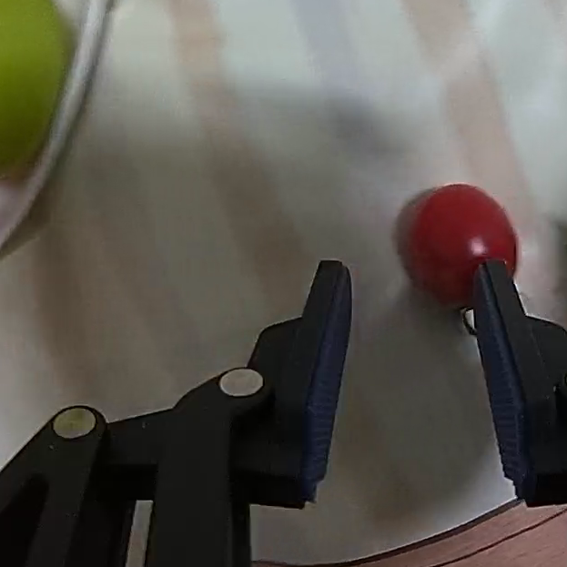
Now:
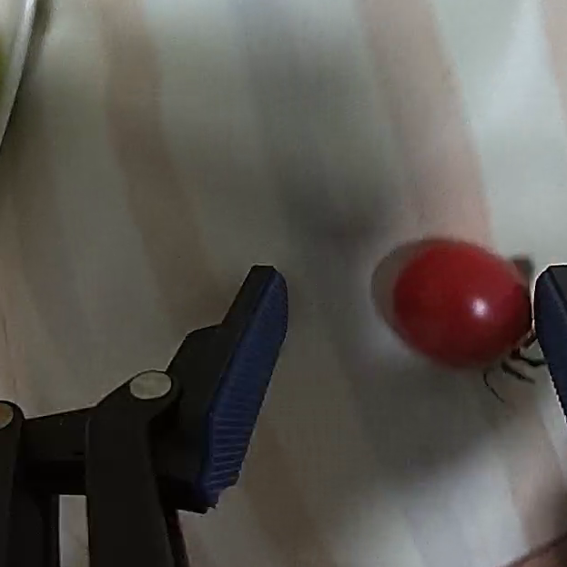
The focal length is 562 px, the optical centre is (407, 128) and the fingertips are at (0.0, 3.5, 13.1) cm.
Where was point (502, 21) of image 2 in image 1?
out of view
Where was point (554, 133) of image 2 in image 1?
[551, 47]
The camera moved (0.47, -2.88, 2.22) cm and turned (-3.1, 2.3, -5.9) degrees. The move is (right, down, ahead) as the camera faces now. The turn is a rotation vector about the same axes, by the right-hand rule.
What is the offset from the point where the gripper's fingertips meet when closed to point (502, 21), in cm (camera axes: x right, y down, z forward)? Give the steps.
Same point in image 1: out of view, so can't triangulate
Depth by eye ≈ 13.1 cm
Right of the camera = (x - centre x) · depth / focal length = (502 - 407) · 13.1 / 562 = 2.2 cm
Down from the camera = (y - centre y) · depth / focal length = (21 - 128) · 13.1 / 562 = -2.5 cm
Offset = (right, down, depth) - fingertips = (2.2, -2.5, 13.1) - (0.0, 3.5, 13.1) = (2.2, -6.0, 0.0) cm
Between the fingers? no
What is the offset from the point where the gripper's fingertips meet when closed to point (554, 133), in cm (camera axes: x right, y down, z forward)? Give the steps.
Same point in image 1: (551, 47)
Lens distortion: small
With the camera's turn undone = (551, 47) rotated by (3.1, -2.3, 5.9) degrees = (537, 31)
Shift in y = 31 - 133 = -102 px
Pixels from centre = 31 - 128 = -97 px
Depth = (focal length · move down - pixels from centre · move ahead) / shift = (562 · (-2.88) - (-97) · 2.22) / (-102) = (-1618.56 - (-215.34)) / (-102) = -1403.22 / (-102) = 13.8 cm
Right of the camera = (x - centre x) · depth / focal length = (554 - 407) · 13.8 / 562 = 3.6 cm
Down from the camera = (y - centre y) · depth / focal length = (133 - 128) · 13.8 / 562 = 0.1 cm
Offset = (right, down, depth) - fingertips = (3.6, 0.1, 13.8) - (0.0, 3.5, 13.1) = (3.6, -3.4, 0.7) cm
Between the fingers? no
